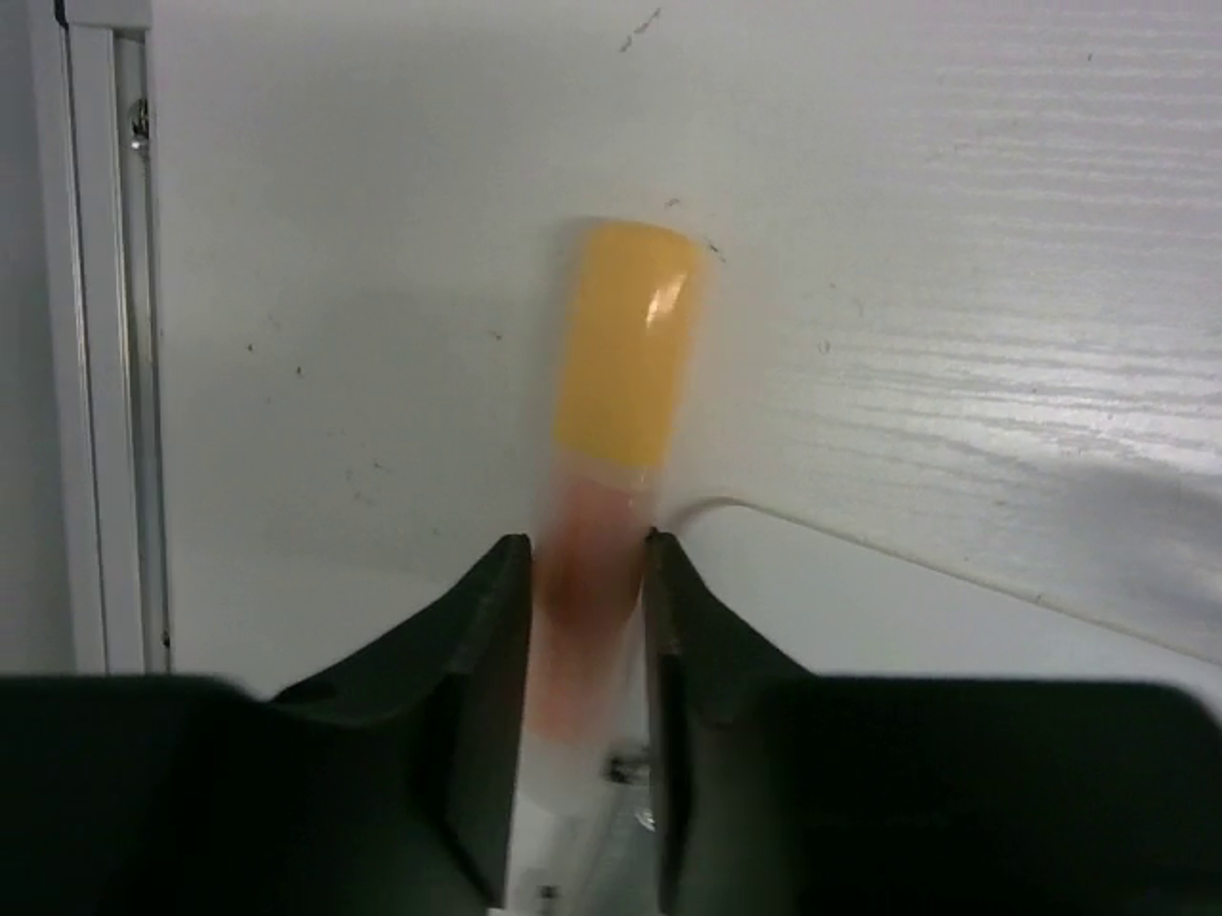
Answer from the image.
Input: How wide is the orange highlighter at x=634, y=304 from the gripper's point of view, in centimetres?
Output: Around 2.0 cm across.
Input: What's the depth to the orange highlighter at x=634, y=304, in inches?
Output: I'd say 5.3 in.
